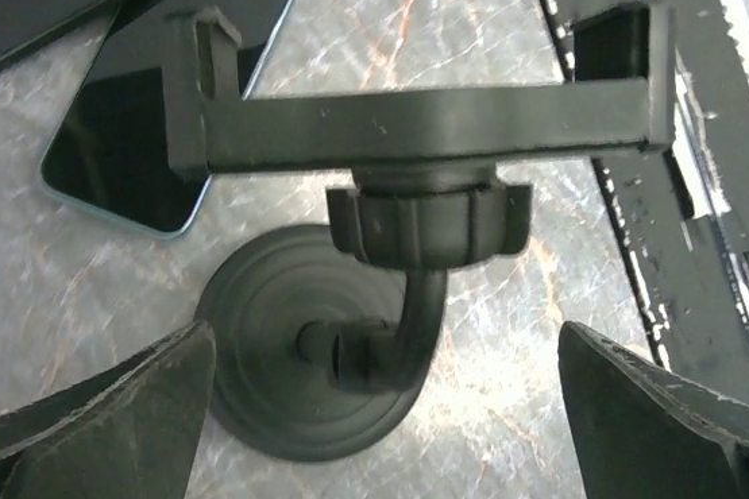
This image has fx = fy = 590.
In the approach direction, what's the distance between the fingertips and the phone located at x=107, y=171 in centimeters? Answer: 12.0 cm
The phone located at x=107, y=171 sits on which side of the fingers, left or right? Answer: left
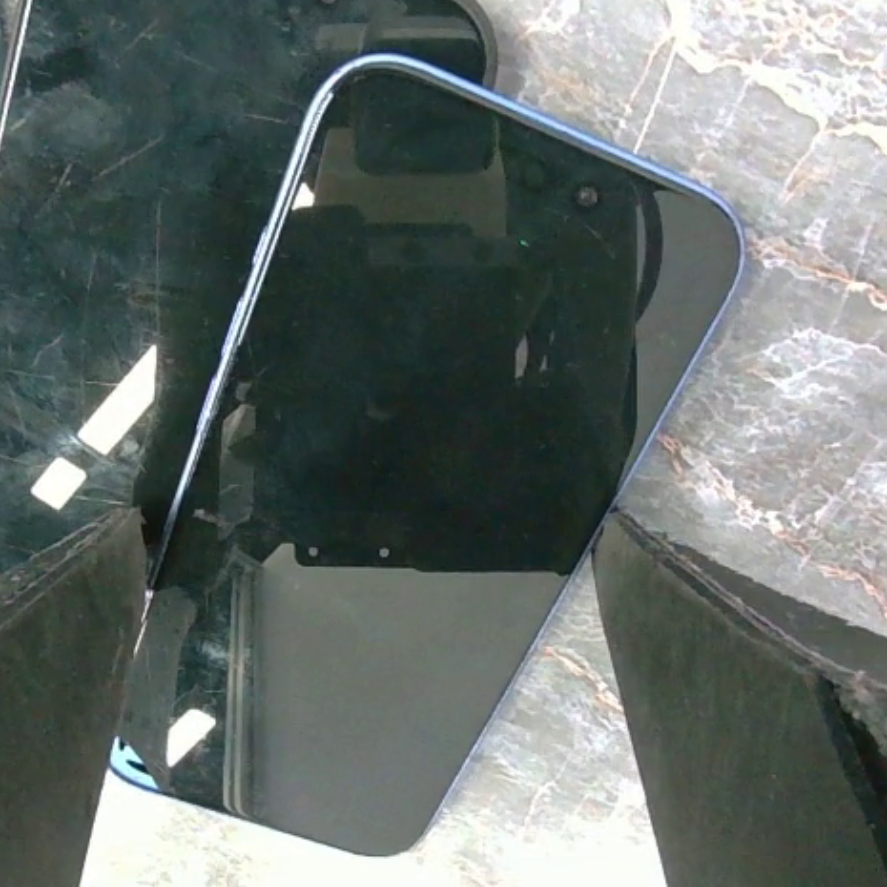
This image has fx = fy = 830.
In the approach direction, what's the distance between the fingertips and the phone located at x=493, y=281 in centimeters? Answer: 2.3 cm
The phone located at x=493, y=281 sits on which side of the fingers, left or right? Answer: right
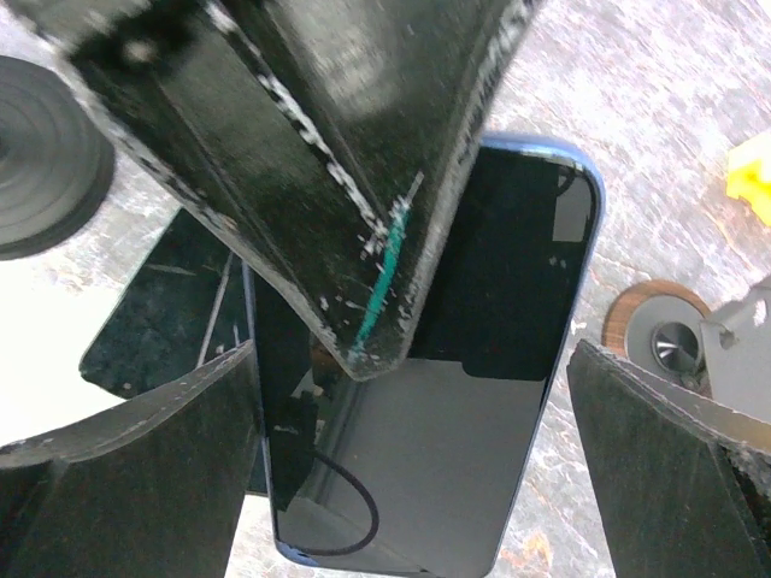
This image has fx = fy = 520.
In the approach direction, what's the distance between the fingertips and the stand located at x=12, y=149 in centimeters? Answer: 14.7 cm
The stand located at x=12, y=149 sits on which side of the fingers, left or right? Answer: left
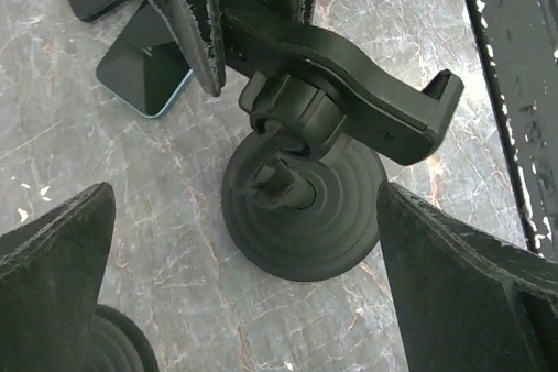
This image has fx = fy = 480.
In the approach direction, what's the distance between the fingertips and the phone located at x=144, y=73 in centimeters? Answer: 18.4 cm
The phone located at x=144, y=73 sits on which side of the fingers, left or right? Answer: left
